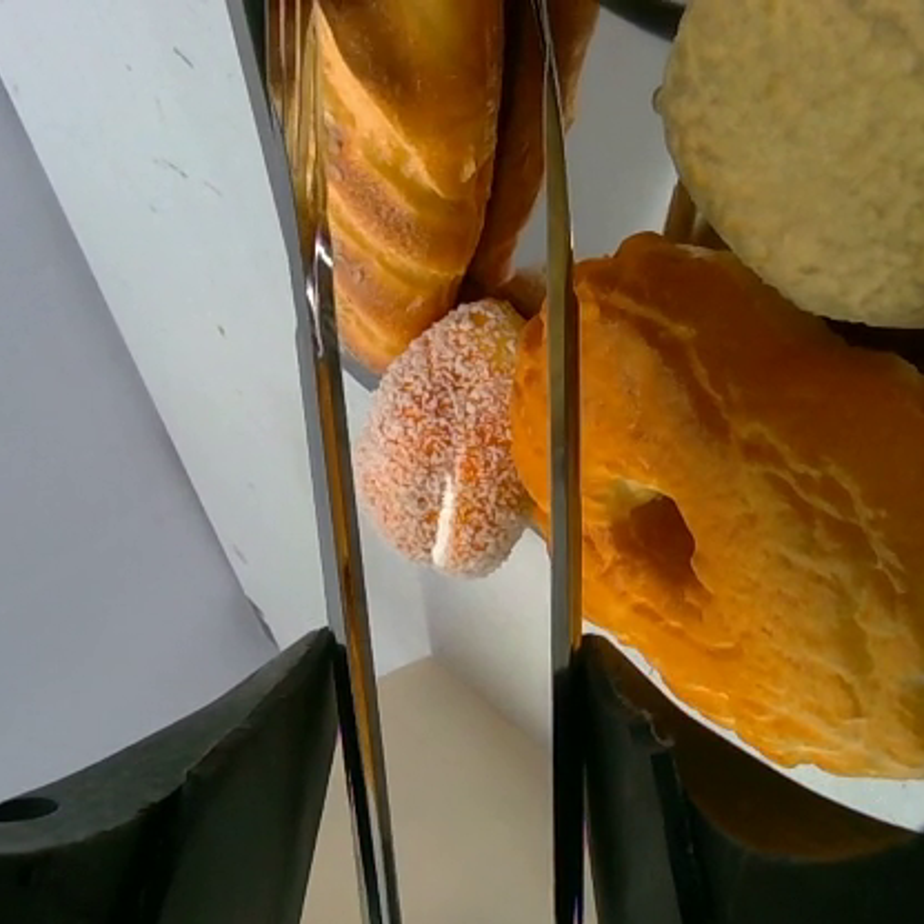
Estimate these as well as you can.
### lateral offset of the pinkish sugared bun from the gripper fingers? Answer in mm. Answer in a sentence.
The off-center distance of the pinkish sugared bun from the gripper centerline is 12 millimeters to the left.

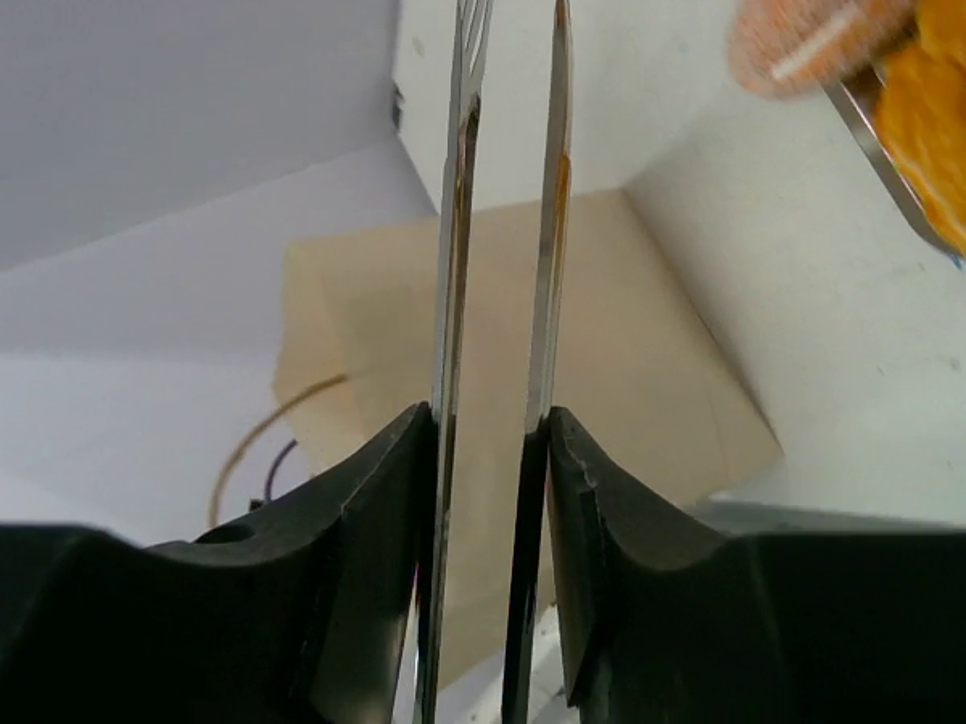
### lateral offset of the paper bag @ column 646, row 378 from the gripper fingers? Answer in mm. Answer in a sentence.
The off-center distance of the paper bag from the gripper centerline is 98 millimeters to the right.

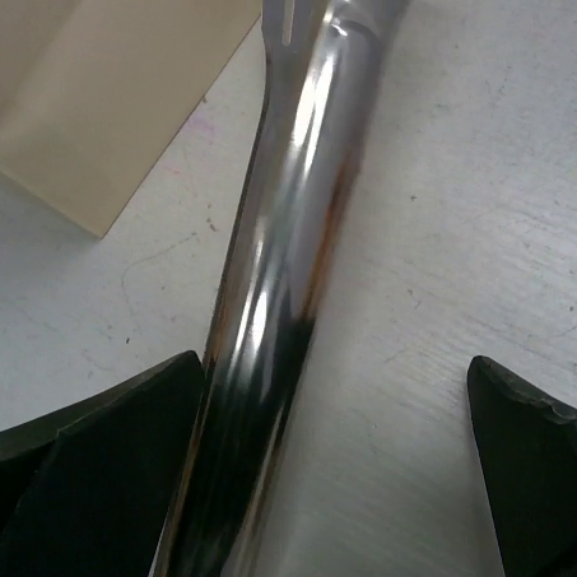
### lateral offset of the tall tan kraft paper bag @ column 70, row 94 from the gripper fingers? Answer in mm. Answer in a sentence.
The off-center distance of the tall tan kraft paper bag from the gripper centerline is 86 millimeters to the left.

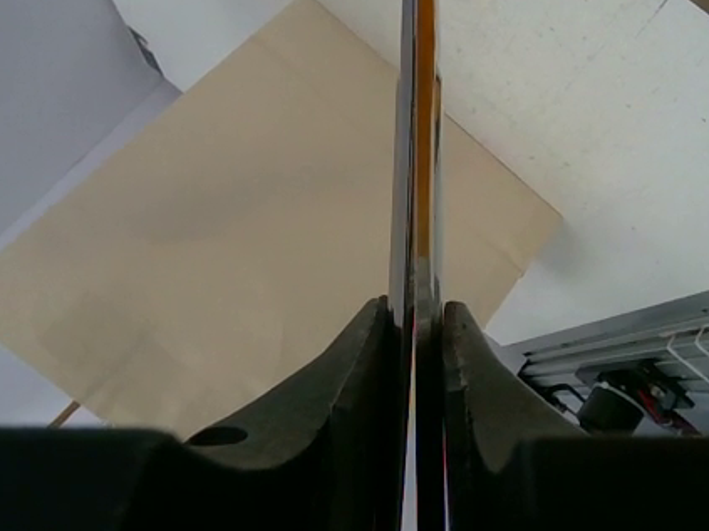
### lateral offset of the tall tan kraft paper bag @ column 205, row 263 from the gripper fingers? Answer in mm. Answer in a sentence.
The off-center distance of the tall tan kraft paper bag from the gripper centerline is 162 millimeters to the left.

